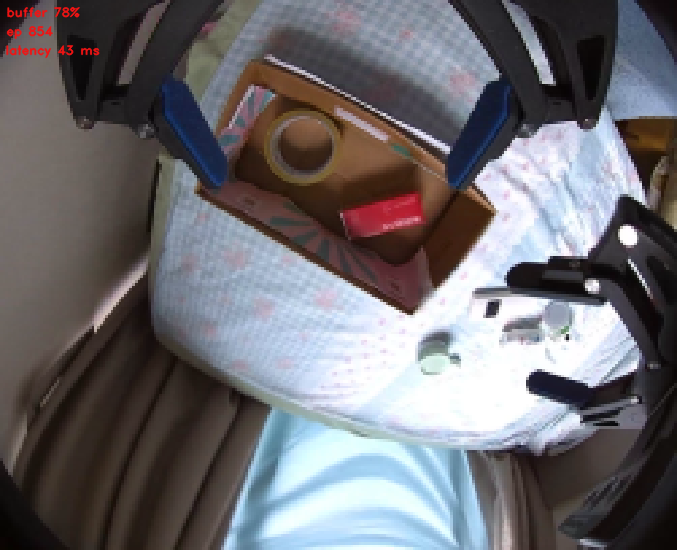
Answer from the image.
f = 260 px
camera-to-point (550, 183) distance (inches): 12
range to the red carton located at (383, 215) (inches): 13
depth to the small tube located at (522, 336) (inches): 16
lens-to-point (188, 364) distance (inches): 25
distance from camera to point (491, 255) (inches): 15
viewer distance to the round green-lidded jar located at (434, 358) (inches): 18
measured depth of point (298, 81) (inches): 8
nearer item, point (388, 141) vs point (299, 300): point (388, 141)
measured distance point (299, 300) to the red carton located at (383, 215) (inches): 8
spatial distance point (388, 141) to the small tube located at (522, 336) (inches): 18
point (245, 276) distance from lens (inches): 17
